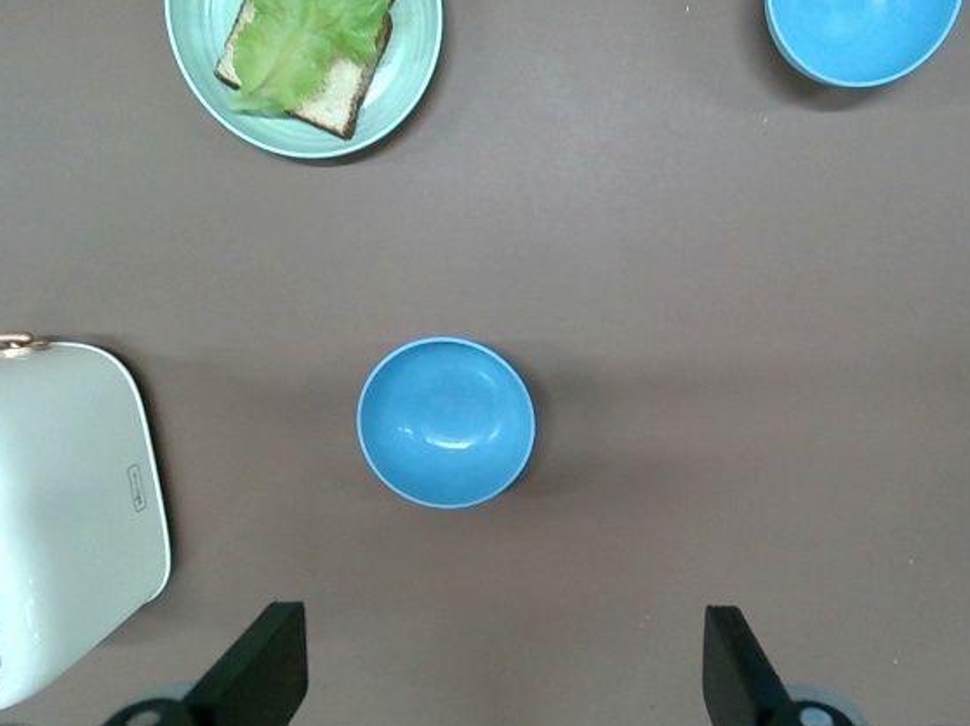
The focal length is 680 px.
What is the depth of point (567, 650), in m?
0.608
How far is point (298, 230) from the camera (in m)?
0.531
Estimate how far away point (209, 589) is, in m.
0.596
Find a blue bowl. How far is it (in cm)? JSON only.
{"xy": [861, 11], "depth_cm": 49.2}
